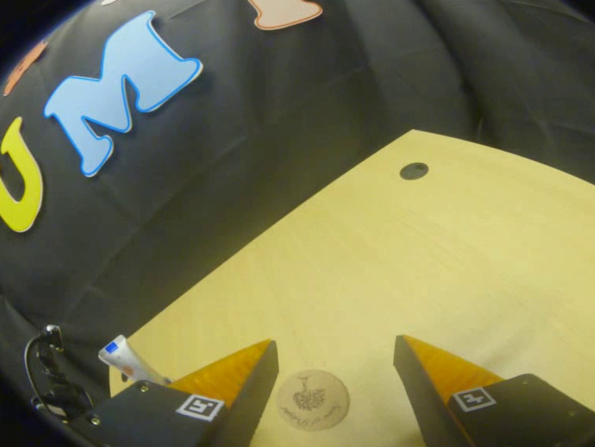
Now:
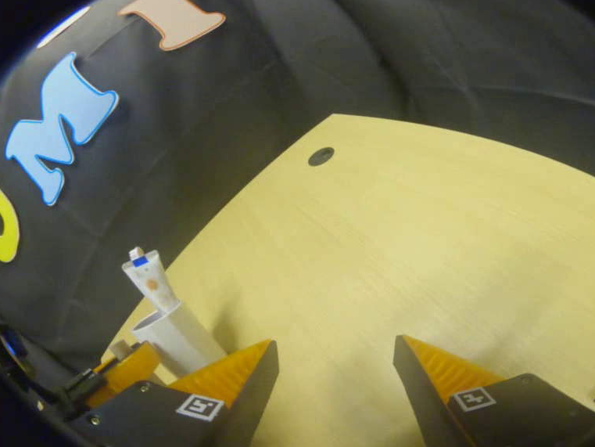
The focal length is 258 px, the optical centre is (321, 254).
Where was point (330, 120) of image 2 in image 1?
[412, 136]
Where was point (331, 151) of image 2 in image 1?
[424, 167]
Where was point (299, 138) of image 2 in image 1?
[380, 149]
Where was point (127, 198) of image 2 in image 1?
[186, 182]
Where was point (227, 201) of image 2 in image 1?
[299, 203]
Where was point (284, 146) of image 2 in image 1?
[364, 155]
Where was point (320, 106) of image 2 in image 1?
[399, 120]
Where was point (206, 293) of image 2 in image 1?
[279, 301]
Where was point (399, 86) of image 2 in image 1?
[476, 111]
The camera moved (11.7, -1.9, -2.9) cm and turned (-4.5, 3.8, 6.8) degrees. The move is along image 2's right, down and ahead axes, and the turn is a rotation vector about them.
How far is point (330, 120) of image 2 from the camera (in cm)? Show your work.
Match in image 1: (412, 136)
Lens distortion: too large to triangulate
Depth by eye ≈ 53.4 cm
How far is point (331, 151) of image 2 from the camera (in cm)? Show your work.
Match in image 1: (424, 167)
Lens distortion: too large to triangulate
Depth by eye ≈ 44.4 cm
